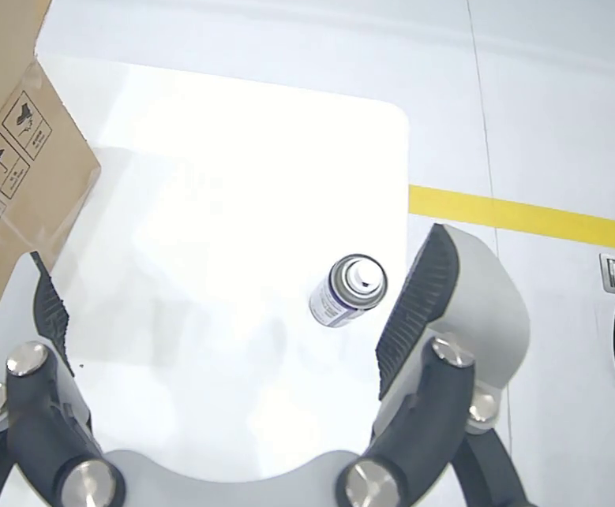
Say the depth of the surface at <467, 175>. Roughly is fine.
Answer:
about 119 cm
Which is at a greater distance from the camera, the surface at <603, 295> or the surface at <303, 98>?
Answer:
the surface at <603, 295>
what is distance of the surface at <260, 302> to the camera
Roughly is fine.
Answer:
about 38 cm
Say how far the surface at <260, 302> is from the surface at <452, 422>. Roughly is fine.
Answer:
about 31 cm
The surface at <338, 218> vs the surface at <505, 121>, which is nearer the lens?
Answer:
the surface at <338, 218>
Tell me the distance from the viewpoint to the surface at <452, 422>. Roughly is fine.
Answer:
about 7 cm
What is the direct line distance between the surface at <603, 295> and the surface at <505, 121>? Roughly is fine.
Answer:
about 58 cm
